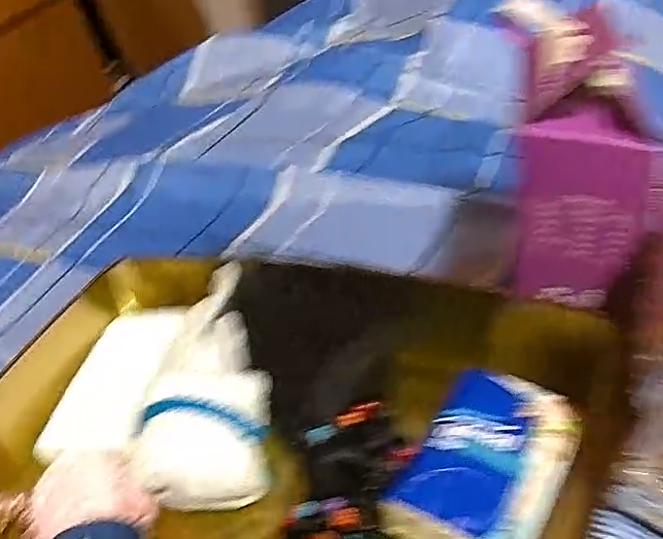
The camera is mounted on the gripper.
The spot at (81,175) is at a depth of 23 in.
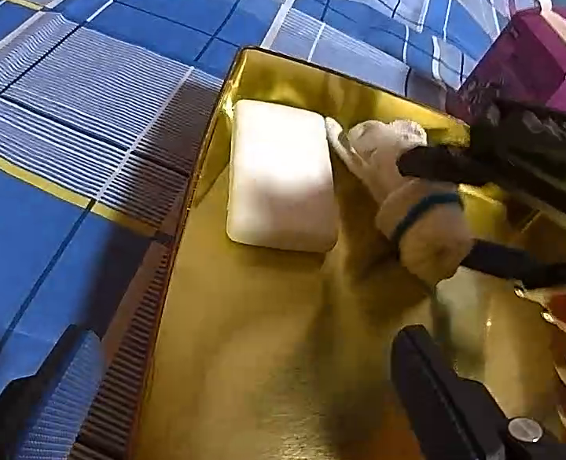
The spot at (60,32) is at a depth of 12 in.
